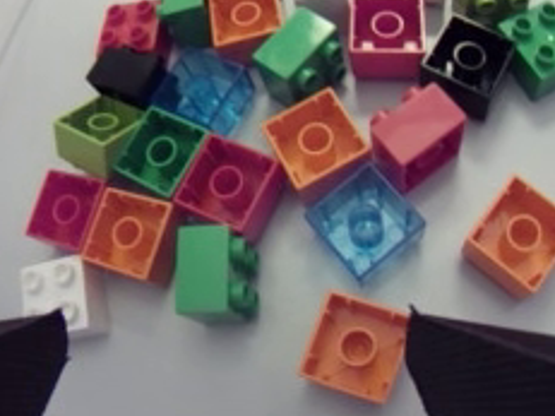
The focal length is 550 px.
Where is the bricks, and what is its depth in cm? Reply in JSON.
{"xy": [306, 58], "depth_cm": 20.7}
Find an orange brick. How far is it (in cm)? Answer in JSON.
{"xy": [354, 345], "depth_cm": 18.2}
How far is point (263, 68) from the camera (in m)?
0.214
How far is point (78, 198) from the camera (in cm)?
23.2
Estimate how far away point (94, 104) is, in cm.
24.3
